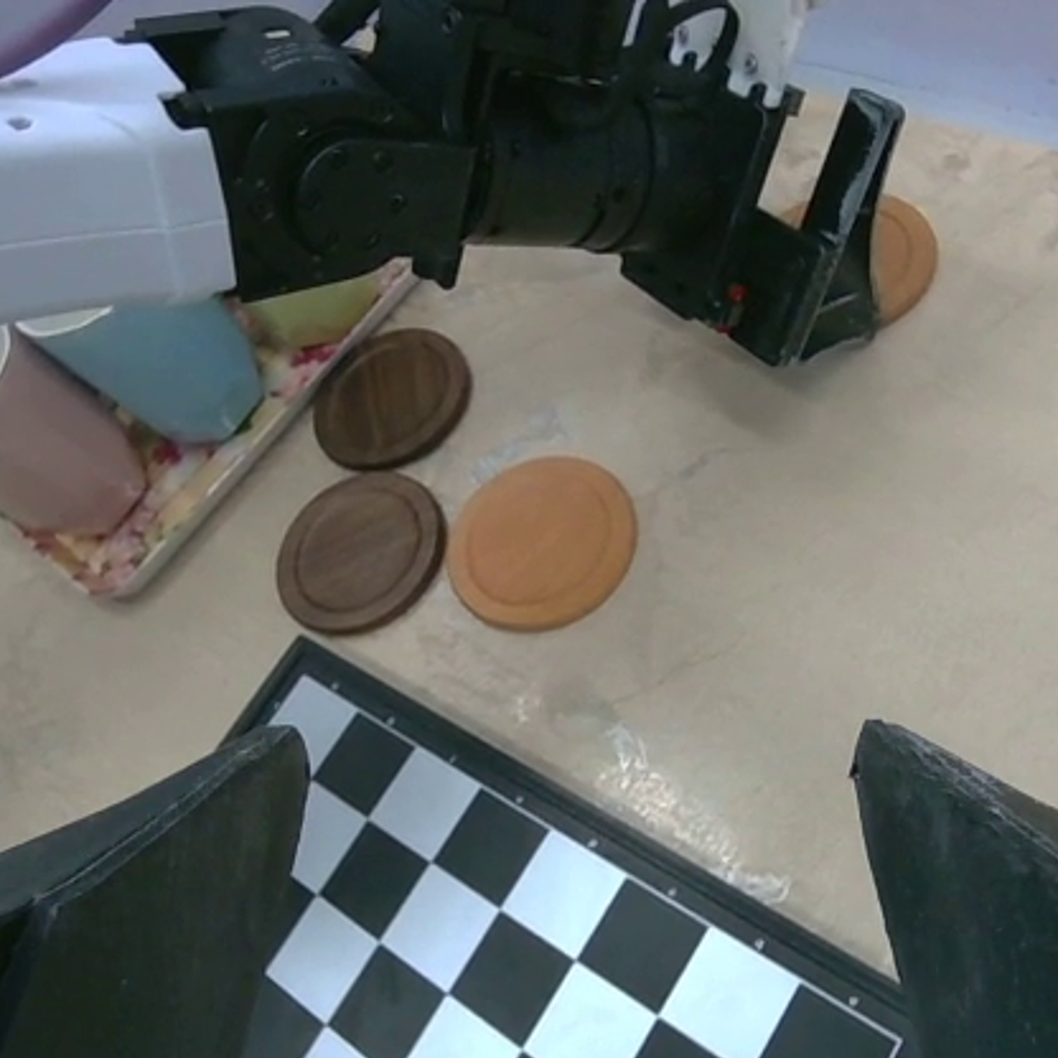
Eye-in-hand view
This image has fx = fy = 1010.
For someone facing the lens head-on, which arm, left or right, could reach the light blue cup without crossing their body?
right

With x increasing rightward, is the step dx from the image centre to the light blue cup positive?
no

